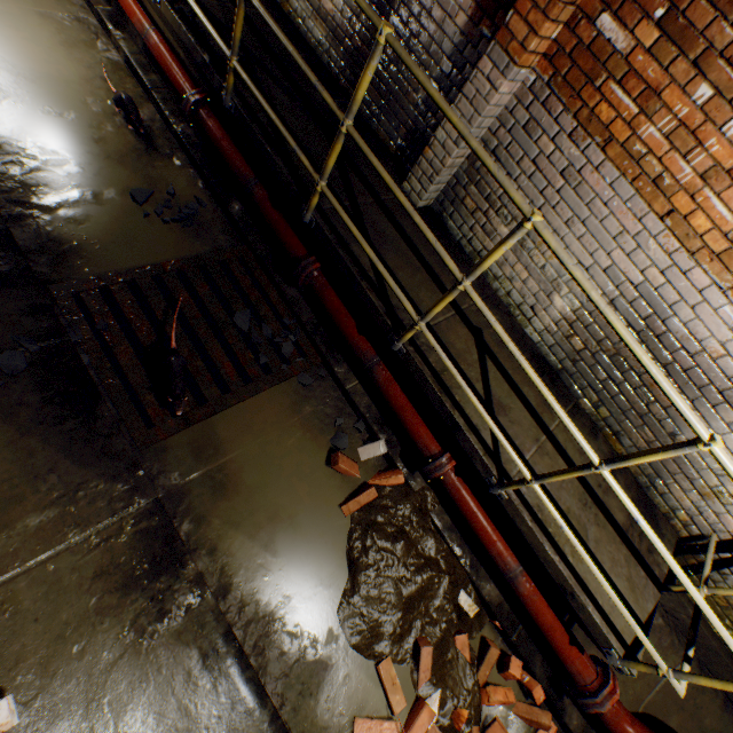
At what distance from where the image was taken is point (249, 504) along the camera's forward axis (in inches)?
106

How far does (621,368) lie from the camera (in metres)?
3.01

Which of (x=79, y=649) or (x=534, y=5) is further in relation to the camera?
(x=534, y=5)

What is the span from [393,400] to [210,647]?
6.59 feet

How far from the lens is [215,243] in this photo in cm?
354

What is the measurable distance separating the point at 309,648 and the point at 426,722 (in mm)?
971

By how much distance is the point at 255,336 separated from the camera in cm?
323

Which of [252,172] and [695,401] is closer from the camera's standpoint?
[695,401]

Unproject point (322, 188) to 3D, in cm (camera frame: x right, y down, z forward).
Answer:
(-32, -128, 264)

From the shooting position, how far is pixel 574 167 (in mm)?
2701

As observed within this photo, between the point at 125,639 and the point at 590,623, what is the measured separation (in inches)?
113

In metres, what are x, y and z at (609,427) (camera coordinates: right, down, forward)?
(2.17, 0.55, 3.27)

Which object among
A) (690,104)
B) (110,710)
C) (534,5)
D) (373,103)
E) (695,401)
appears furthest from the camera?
(373,103)

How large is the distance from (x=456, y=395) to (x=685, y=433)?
72.9 inches

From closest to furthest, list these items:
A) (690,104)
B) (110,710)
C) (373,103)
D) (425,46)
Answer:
(110,710)
(690,104)
(425,46)
(373,103)

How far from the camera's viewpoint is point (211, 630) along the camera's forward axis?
7.20 ft

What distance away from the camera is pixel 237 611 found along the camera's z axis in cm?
240

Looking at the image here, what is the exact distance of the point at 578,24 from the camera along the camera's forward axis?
2.37 metres

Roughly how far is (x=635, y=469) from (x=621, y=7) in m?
3.35

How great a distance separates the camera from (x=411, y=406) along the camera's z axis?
307 centimetres

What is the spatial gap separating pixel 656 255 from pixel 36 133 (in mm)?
5096

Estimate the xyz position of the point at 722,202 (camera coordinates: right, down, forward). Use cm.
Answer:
(216, -100, 222)
